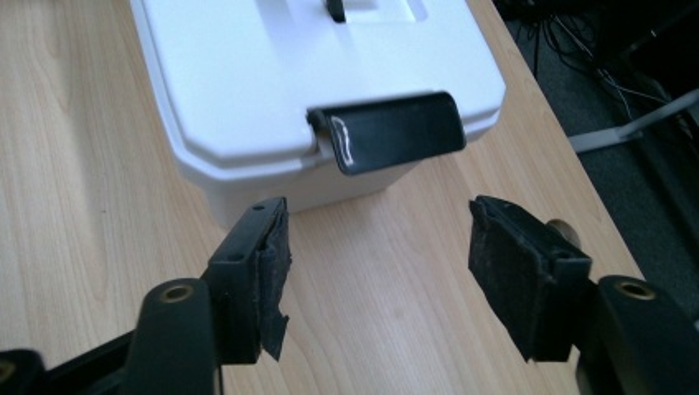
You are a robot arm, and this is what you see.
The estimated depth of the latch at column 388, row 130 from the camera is 6.2 inches.
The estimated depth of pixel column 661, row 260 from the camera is 50.6 inches.
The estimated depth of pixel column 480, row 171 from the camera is 14.4 inches.
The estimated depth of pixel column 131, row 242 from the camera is 9.8 inches.
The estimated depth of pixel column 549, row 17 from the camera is 60.3 inches.
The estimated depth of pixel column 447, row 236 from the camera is 12.9 inches.
